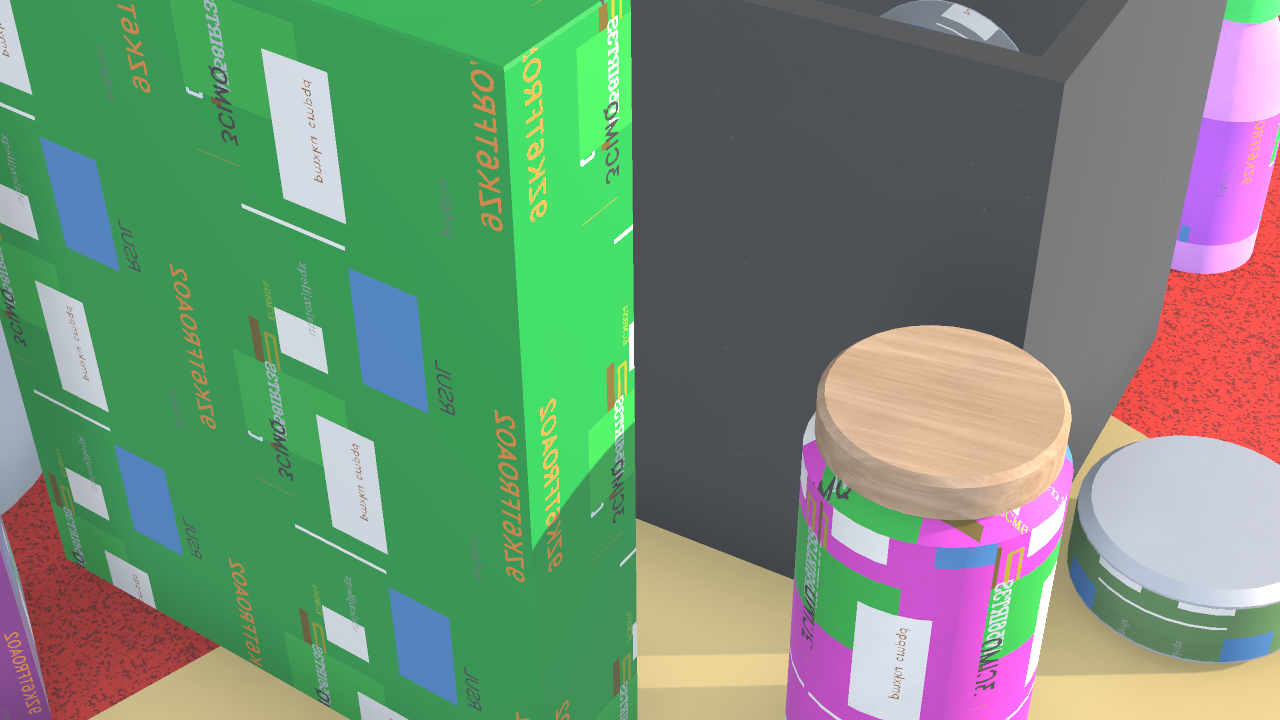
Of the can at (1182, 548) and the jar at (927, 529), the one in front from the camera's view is the jar.
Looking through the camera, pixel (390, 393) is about 0.49m away.
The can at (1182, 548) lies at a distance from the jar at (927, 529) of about 0.18m.
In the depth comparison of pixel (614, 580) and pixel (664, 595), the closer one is pixel (614, 580).
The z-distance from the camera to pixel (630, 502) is 0.53m.
